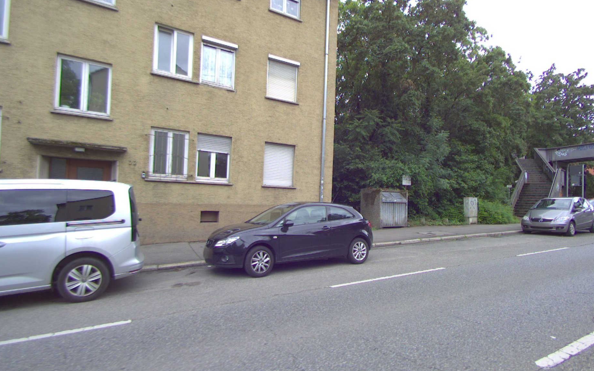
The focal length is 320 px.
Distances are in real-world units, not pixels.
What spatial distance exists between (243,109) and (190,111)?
1652 mm

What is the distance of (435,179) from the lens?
1647 centimetres

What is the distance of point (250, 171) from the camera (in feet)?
34.2

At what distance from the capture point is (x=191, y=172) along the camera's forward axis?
947 cm

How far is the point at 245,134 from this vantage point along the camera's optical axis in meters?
10.3

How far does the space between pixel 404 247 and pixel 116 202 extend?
735cm

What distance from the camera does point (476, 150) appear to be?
63.4ft

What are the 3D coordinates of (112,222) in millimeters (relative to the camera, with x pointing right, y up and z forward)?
(-2876, -548, 5041)

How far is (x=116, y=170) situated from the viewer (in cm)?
857

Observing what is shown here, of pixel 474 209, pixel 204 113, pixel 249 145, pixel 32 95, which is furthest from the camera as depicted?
pixel 474 209

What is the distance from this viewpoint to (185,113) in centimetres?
944

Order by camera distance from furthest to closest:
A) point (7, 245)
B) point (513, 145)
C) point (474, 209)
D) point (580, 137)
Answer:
point (580, 137), point (513, 145), point (474, 209), point (7, 245)

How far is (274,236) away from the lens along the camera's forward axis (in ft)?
21.1

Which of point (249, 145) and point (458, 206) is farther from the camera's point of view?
point (458, 206)

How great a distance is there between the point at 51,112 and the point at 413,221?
1390cm

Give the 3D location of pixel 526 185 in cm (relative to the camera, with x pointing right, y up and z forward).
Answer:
(1759, -1, 2392)

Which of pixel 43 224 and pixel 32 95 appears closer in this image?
pixel 43 224

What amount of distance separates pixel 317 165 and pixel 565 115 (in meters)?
39.7

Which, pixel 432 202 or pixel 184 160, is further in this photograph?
pixel 432 202

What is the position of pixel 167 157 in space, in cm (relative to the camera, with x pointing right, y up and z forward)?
(-372, 79, 927)

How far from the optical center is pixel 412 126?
1920cm

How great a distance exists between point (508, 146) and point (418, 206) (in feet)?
36.1

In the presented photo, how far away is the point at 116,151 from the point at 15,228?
14.6ft
